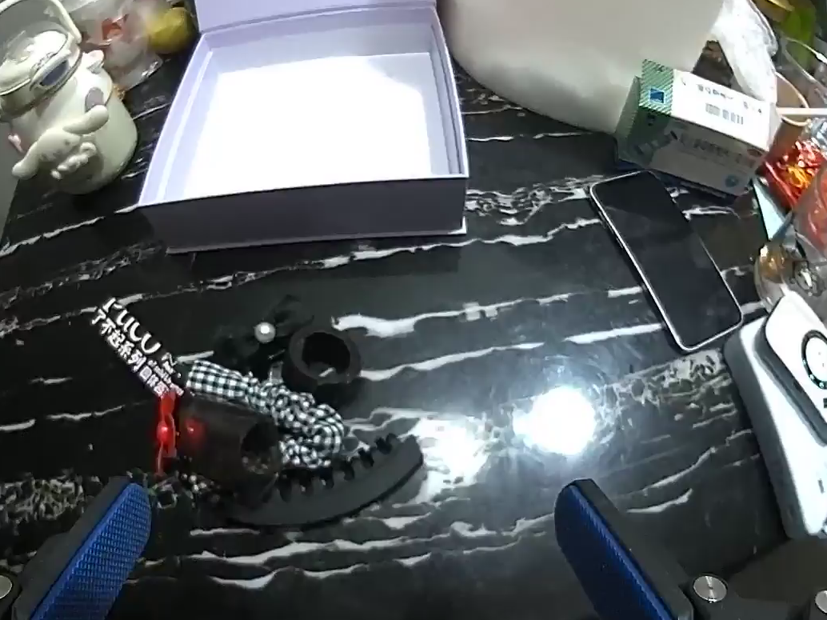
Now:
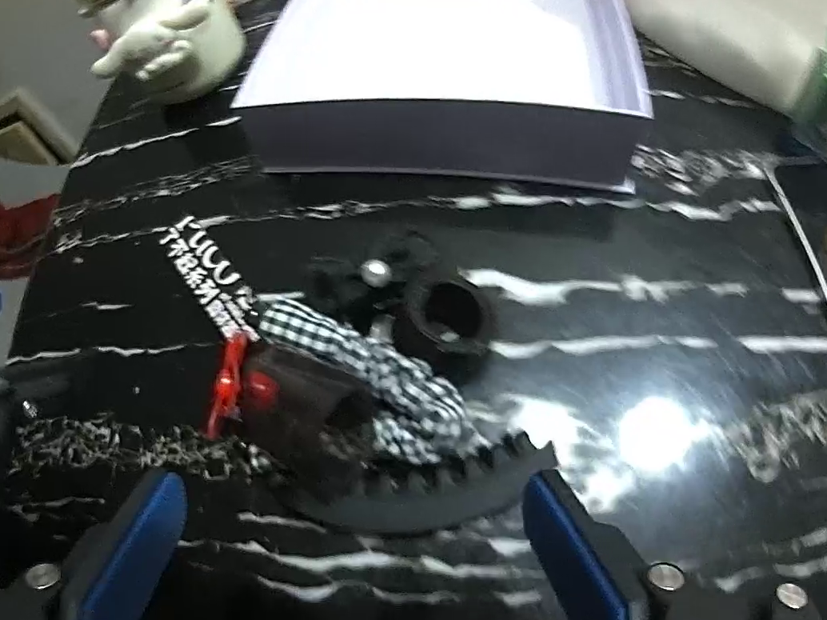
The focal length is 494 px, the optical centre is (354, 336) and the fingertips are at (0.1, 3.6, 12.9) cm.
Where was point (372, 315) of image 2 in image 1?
[267, 363]
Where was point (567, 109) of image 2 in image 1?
[403, 181]
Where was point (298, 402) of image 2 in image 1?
[221, 437]
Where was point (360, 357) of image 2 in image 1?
[261, 397]
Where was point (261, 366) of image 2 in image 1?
[190, 413]
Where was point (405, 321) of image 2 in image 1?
[290, 366]
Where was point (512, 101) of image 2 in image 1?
[359, 181]
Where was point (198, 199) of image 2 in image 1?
[115, 281]
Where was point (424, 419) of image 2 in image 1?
[314, 436]
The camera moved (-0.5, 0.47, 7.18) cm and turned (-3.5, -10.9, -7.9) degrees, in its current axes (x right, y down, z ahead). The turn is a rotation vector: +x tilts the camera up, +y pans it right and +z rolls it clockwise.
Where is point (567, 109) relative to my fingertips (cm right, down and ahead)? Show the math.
Match in image 1: (403, 181)
Lens distortion: too large to triangulate
Depth by eye ≈ 20.0 cm
Right of the camera ≈ 10.1 cm
Down from the camera ≈ -10.8 cm
From the fingertips = (right, down, depth) - fingertips = (10.1, -10.8, 20.0) - (0.1, 3.6, 12.9) = (10.0, -14.4, 7.1) cm
Is that point where the fingertips would close? no
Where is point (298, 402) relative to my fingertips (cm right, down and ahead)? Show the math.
Match in image 1: (221, 437)
Lens distortion: too large to triangulate
Depth by eye ≈ 17.6 cm
Right of the camera = (x - centre x) * depth / focal length = (298 - 354) * 17.6 / 494 = -2.0 cm
Down from the camera = (y - centre y) * depth / focal length = (402 - 336) * 17.6 / 494 = 2.4 cm
From the fingertips = (right, down, depth) - fingertips = (-2.0, 2.4, 17.6) - (0.1, 3.6, 12.9) = (-2.1, -1.2, 4.7) cm
Is that point where the fingertips would close? no
